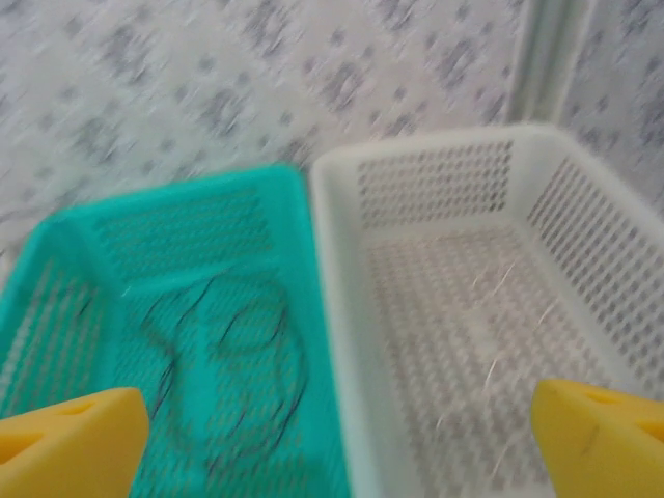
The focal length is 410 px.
- How far back is point (154,222) relative to point (640,333), as seen by the camera?
Options: 2.2 cm | 4.5 cm | 1.1 cm | 9.2 cm
- 9.2 cm
- Do you think point (520,432) or point (225,206) is closer to the camera?
Options: point (225,206) | point (520,432)
- point (520,432)
- Please report the distance between the lens and point (227,27).
Options: 15.1 cm | 152.4 cm | 70.5 cm | 32.6 cm
- 32.6 cm
- Estimate the distance between the camera and point (429,84).
Options: 18.4 cm | 40.3 cm | 27.3 cm | 59.7 cm
- 40.3 cm
- i need the depth for point (45,337)
Options: 70.0 cm | 16.6 cm | 34.1 cm | 144.0 cm
- 34.1 cm
- Point (520,432) is how far from point (45,337)?
Options: 39.6 cm | 310.8 cm | 78.7 cm | 156.4 cm
- 39.6 cm
